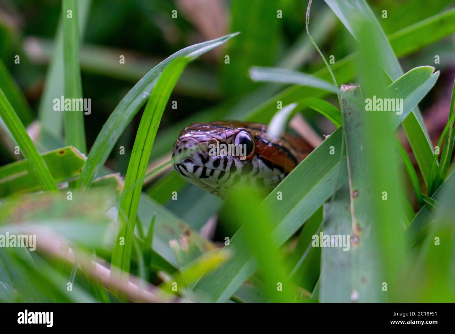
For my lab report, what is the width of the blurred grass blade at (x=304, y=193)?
0.9 centimetres

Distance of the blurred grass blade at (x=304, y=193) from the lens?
12.6 centimetres

